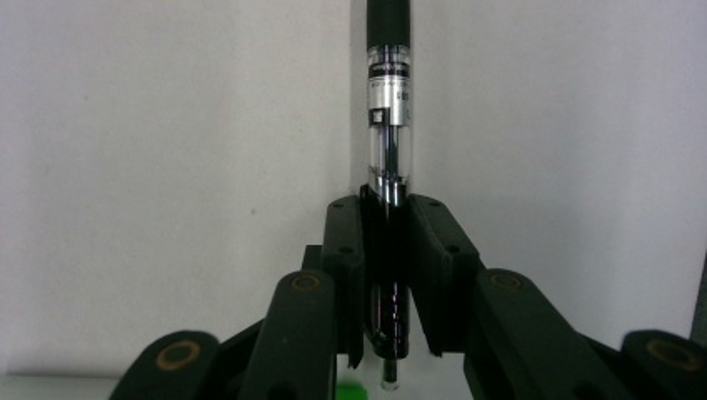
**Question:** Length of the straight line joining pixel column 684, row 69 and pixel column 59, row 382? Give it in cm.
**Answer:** Around 21.8 cm

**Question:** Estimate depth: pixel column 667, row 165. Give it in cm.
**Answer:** Around 11.2 cm

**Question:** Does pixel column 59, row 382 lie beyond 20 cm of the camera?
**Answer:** No

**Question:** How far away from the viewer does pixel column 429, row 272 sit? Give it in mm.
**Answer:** Around 75 mm

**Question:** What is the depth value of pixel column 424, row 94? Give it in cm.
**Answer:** Around 10.8 cm

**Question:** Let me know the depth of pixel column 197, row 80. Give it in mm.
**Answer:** Around 107 mm

